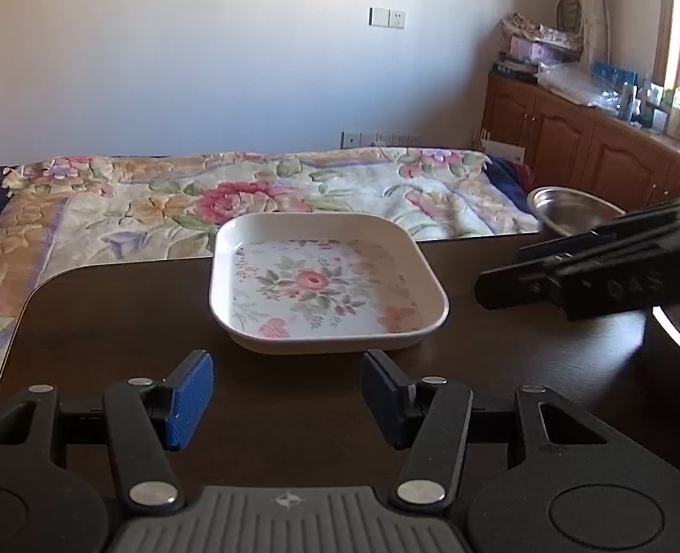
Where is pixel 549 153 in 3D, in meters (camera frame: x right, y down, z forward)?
(0.913, -0.511, 1.759)

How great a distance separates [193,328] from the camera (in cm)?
27.0

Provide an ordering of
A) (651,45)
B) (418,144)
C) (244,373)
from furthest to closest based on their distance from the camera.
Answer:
(418,144) > (651,45) > (244,373)

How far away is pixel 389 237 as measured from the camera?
1.188 ft

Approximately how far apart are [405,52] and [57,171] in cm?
157.1

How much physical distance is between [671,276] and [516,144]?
2091 millimetres

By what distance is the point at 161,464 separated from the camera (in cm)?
6.6

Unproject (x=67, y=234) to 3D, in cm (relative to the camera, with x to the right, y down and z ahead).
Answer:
(-53.7, -8.1, 78.3)

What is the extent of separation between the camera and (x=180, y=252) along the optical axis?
32.33 inches

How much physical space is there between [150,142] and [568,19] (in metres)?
2.157

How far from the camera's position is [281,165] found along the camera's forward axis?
1.220 meters

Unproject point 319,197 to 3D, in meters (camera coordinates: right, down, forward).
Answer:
(-0.048, -0.190, 1.090)

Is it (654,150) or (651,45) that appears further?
(651,45)

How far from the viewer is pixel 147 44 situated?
1568 millimetres

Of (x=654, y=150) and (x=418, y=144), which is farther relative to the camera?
(x=418, y=144)

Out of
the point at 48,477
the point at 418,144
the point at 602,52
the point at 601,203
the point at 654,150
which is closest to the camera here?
the point at 48,477

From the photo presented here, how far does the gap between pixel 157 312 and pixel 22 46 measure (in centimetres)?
189.4

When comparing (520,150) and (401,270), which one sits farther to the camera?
(520,150)

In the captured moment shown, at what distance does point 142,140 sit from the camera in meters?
1.785

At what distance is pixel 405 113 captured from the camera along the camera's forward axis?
6.771 feet

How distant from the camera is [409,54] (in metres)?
1.905

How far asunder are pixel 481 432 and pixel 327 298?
8.43 inches

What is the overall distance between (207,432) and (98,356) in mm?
87
